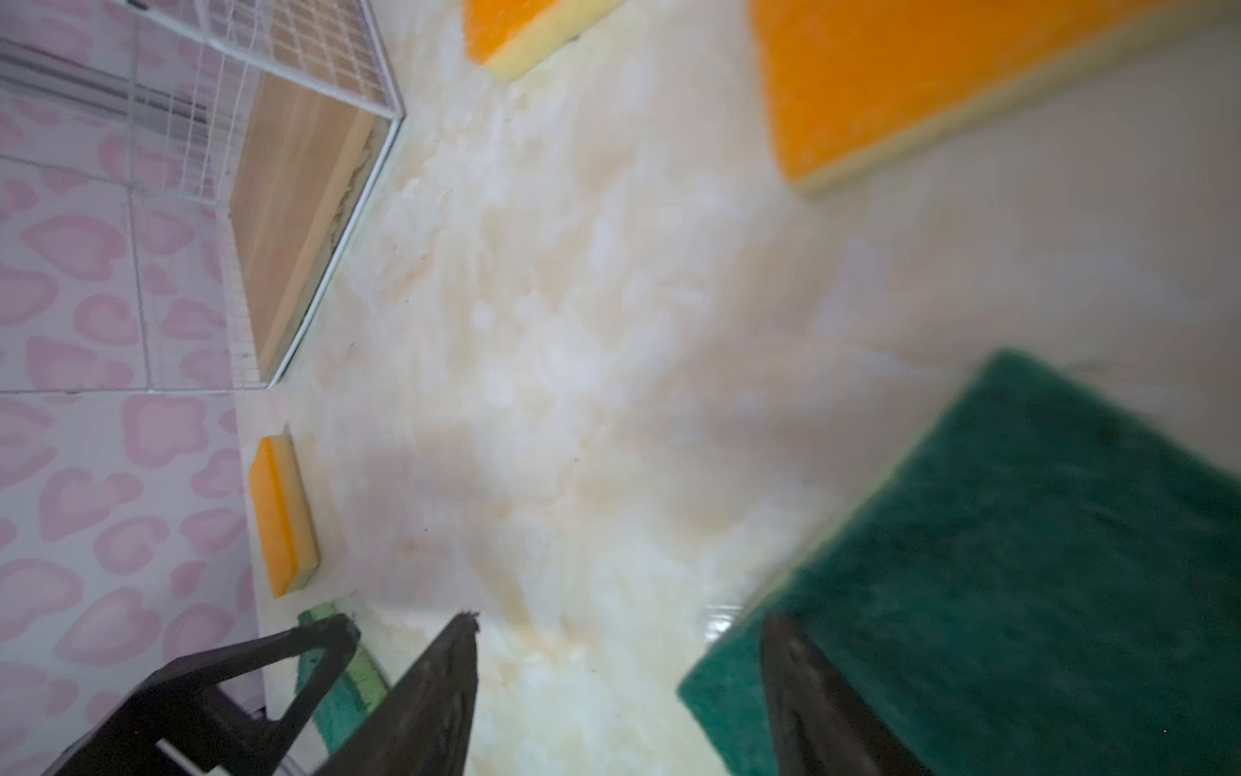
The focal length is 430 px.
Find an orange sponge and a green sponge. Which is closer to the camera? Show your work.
Orange sponge: at (282, 515), depth ~ 36.0 cm
Green sponge: at (1018, 599), depth ~ 7.9 cm
Compare the depths: 7.9 < 36.0
Closer to the camera: green sponge
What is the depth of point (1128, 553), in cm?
7.1
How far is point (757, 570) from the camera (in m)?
0.127
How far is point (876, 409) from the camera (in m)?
0.106
